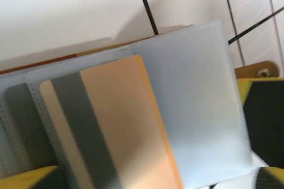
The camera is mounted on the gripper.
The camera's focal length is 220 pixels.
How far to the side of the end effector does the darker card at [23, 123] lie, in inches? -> The sideways correction needed to align the end effector with the darker card at [23, 123] is 2.1 in to the left.
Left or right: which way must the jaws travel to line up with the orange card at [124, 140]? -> To reach the orange card at [124, 140], the hand has to go left.
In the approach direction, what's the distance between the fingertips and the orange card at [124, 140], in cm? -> The gripper's remaining advance to be level with the orange card at [124, 140] is 1.5 cm.
